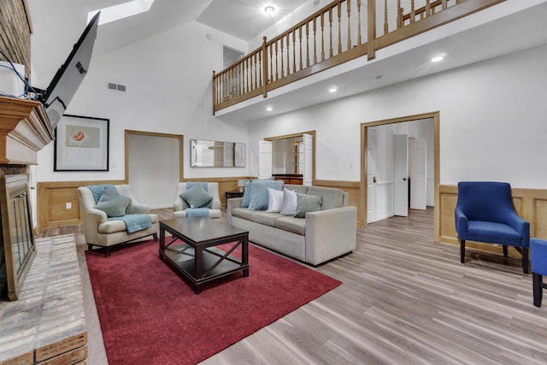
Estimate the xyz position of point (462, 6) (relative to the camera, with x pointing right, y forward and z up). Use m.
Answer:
(1.96, 2.58, 1.82)

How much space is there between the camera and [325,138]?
5363 mm

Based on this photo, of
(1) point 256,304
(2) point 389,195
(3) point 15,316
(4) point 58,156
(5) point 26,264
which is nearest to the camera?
(3) point 15,316

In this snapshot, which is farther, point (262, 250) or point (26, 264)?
point (262, 250)

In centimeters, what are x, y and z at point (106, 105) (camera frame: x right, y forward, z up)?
(-346, 516, 159)

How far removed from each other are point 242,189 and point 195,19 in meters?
4.55

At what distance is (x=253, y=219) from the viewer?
363cm

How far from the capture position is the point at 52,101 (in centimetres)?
162

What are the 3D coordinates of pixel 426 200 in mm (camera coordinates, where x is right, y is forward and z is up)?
(4094, 6691, -482)

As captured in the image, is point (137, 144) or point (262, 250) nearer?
point (262, 250)

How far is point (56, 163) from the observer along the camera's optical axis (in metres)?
4.67

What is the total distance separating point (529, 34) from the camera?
8.79 feet

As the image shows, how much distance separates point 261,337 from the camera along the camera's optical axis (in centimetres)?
164

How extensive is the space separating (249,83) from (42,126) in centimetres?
618

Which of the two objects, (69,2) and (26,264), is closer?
(26,264)

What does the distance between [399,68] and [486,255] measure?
8.98 feet

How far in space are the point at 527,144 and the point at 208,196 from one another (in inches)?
177

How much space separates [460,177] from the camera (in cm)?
354

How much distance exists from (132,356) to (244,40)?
8165 mm

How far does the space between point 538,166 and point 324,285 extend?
9.74ft

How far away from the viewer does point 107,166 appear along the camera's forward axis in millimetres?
5207

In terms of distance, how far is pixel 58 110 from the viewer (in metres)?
1.99

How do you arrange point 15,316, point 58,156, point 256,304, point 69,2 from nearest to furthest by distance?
point 15,316 < point 256,304 < point 69,2 < point 58,156
